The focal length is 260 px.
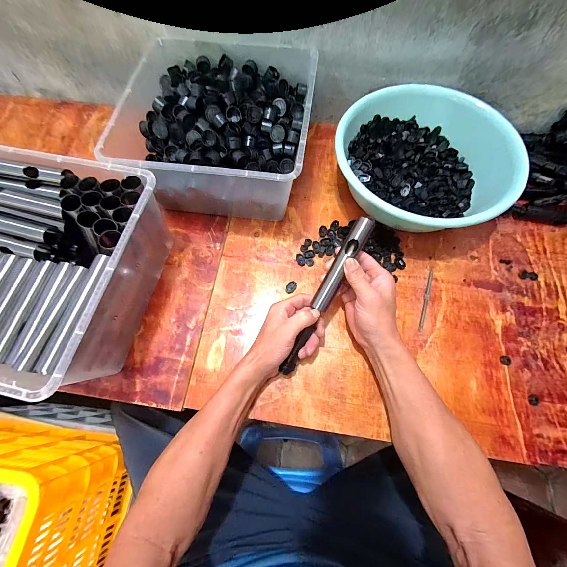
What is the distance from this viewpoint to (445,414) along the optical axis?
0.32m

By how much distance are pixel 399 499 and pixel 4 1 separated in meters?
1.13

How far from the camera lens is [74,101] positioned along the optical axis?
613 millimetres

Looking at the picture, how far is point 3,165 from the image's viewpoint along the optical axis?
367 mm

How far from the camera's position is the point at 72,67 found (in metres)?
0.54

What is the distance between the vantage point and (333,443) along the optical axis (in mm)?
912

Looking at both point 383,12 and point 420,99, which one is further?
point 420,99

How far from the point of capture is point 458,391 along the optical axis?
384 millimetres

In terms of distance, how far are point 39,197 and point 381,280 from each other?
494mm

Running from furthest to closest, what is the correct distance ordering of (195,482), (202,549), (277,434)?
(277,434) → (202,549) → (195,482)

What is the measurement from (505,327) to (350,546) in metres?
0.43

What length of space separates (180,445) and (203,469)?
0.04 meters

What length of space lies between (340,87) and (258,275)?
0.41 m

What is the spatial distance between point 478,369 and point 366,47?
1.851ft

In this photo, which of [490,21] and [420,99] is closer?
[490,21]

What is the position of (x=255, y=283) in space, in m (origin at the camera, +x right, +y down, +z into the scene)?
(-0.050, 0.000, 0.448)

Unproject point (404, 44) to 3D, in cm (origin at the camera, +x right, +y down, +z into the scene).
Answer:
(20.4, -40.2, 43.4)

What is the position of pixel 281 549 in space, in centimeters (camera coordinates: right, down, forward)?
(-0.4, 40.2, 39.0)

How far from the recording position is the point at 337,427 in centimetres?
36.9

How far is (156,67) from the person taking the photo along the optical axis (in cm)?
48.4

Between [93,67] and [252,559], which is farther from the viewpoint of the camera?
[93,67]

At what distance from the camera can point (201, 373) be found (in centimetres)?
39.9

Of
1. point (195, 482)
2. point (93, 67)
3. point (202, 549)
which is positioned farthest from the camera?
point (93, 67)
